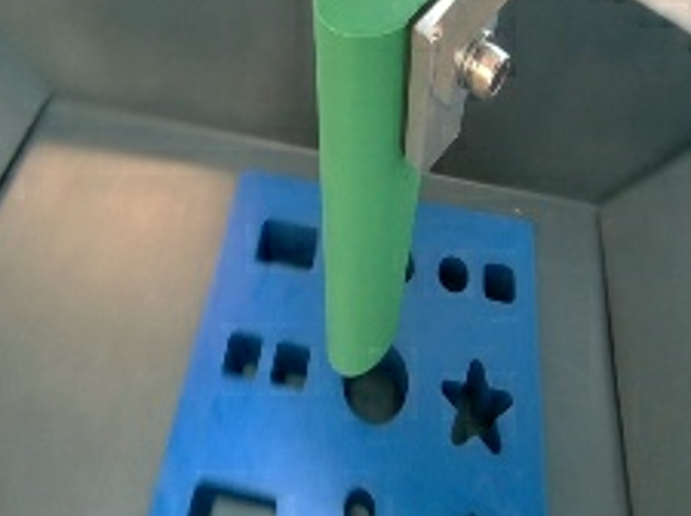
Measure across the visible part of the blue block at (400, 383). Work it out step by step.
Real size ≈ 22.9 cm
Edge pixels: (185, 383), (538, 383)
Apparent size = 538 - 185 = 353 px
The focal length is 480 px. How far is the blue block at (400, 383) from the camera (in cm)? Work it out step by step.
Depth = focal length * real size / apparent size = 480 * 22.9 / 353 = 31.1 cm
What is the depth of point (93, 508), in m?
0.318
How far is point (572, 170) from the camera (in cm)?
42.0
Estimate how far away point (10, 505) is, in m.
0.318
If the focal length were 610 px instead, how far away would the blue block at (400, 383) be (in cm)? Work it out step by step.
Depth = focal length * real size / apparent size = 610 * 22.9 / 353 = 39.6 cm
